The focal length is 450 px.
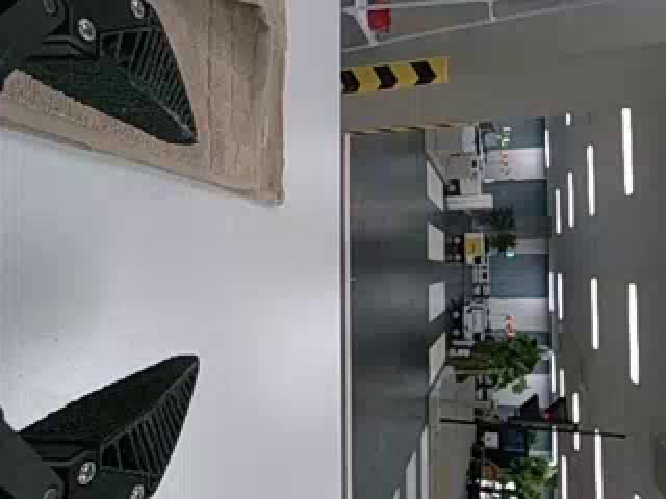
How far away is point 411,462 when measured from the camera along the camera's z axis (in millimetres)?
5075

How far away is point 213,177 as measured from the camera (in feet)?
1.148

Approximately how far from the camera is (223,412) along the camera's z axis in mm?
378

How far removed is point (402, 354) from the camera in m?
4.867

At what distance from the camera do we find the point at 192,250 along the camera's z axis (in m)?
0.350

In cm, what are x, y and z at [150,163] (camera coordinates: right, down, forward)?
(-11.4, -5.5, 29.5)

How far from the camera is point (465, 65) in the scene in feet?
6.719

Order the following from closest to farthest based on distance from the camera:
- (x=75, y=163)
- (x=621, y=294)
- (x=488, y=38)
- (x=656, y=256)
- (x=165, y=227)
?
(x=75, y=163) → (x=165, y=227) → (x=488, y=38) → (x=656, y=256) → (x=621, y=294)

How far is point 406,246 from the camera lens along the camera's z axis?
206.71 inches

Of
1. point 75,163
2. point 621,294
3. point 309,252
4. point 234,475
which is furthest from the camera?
point 621,294

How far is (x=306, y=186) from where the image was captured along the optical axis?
1.757ft

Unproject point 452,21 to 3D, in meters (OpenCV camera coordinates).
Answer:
(0.562, -1.070, 2.063)

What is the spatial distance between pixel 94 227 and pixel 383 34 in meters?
2.096

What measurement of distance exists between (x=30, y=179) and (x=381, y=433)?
4.159 metres

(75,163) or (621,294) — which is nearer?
(75,163)

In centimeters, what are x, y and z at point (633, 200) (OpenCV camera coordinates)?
(379.6, -61.8, 535.8)

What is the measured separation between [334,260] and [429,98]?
2.017 metres

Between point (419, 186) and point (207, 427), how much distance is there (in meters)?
5.904

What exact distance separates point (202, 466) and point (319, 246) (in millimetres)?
284

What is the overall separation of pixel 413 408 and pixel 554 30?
4495 millimetres

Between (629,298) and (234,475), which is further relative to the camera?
(629,298)

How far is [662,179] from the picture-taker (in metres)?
4.394

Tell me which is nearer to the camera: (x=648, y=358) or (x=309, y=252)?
(x=309, y=252)
